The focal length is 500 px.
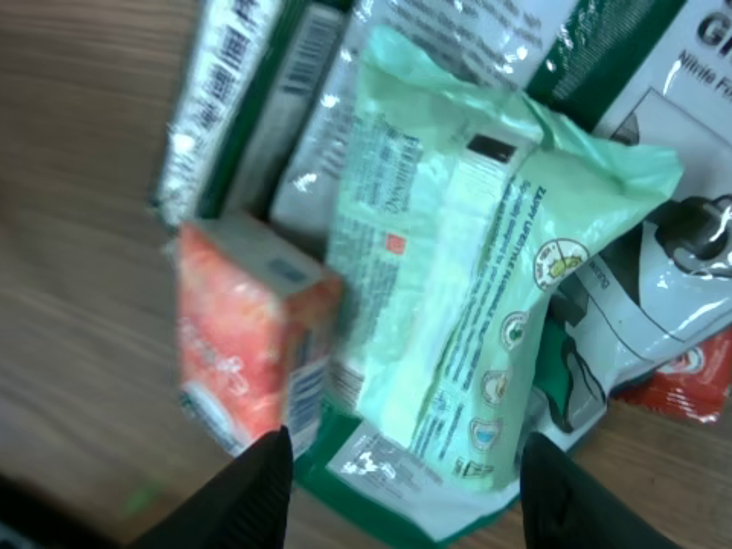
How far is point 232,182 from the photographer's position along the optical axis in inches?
6.28

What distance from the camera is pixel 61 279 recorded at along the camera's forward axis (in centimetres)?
27.4

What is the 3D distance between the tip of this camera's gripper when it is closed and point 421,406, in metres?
0.048

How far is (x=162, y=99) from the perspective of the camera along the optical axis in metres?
0.196

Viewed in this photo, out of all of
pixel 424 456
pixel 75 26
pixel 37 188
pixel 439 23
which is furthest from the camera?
pixel 37 188

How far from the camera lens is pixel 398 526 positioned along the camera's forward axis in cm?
21.9

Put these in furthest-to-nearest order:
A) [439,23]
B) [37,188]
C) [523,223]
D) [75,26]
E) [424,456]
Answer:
[37,188]
[75,26]
[424,456]
[439,23]
[523,223]

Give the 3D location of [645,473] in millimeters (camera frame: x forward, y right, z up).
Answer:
(164, 98, -69)

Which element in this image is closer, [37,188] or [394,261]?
[394,261]

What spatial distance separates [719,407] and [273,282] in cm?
13.3

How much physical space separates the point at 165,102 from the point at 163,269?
76mm

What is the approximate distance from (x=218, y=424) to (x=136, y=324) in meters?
0.118

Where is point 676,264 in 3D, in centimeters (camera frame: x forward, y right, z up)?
(10.8, 7.1, 0.2)

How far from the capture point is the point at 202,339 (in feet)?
0.510

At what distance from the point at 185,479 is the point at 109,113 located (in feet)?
0.688

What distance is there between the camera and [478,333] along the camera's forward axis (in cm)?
12.1

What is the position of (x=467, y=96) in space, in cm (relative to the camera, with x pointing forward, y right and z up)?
(11.7, 2.5, 4.3)

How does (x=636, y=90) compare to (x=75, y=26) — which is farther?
(x=75, y=26)

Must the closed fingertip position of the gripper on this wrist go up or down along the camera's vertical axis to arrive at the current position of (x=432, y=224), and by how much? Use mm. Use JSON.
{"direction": "up", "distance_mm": 47}

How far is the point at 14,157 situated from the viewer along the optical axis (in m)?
0.251

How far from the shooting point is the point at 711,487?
15.6cm

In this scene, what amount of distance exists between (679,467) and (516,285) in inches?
4.20

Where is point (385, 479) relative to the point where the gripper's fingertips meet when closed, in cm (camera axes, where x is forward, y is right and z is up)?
(11.1, 0.1, -5.1)

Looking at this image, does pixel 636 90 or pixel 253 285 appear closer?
pixel 636 90

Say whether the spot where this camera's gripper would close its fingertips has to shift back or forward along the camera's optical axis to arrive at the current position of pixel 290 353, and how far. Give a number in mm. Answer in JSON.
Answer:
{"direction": "forward", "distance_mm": 46}

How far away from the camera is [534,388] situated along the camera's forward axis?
0.152m

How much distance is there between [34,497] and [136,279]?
0.965ft
